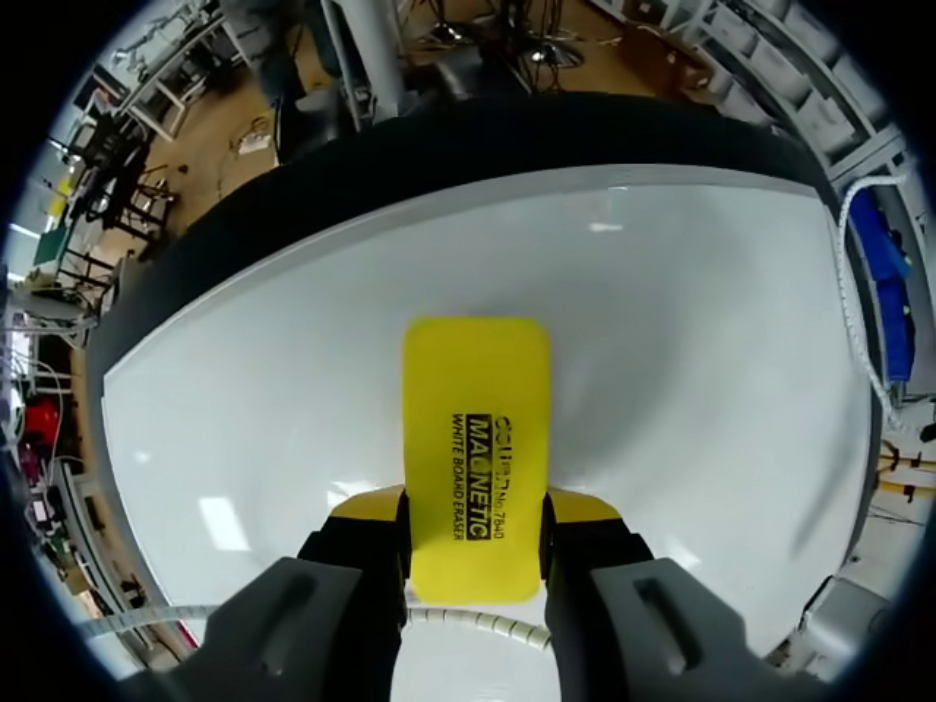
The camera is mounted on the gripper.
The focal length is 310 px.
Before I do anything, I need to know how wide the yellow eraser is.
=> 44 mm
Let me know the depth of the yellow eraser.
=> 92 mm
